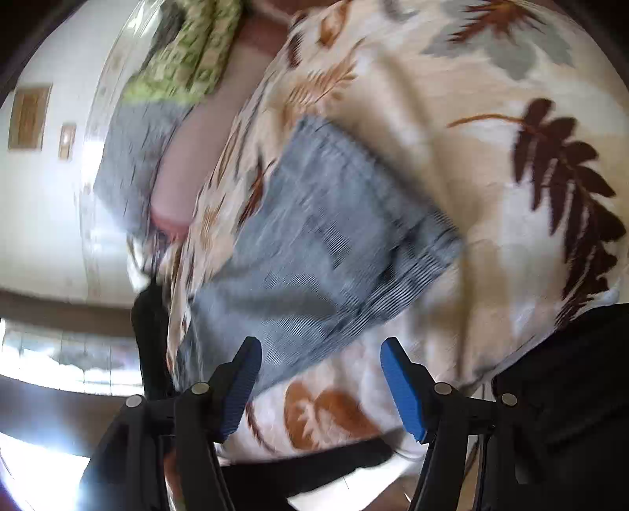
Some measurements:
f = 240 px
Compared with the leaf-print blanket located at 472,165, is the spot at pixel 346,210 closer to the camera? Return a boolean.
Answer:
false
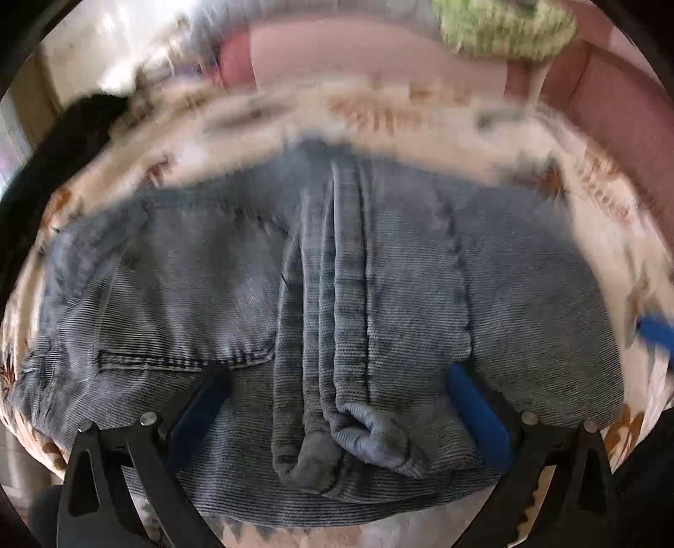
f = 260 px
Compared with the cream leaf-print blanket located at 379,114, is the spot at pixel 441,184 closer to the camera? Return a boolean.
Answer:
true
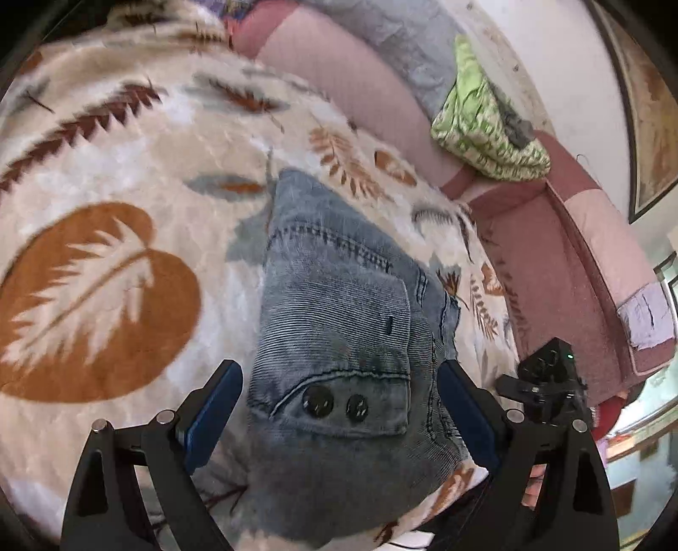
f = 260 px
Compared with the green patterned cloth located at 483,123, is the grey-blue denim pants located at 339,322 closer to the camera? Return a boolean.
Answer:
true
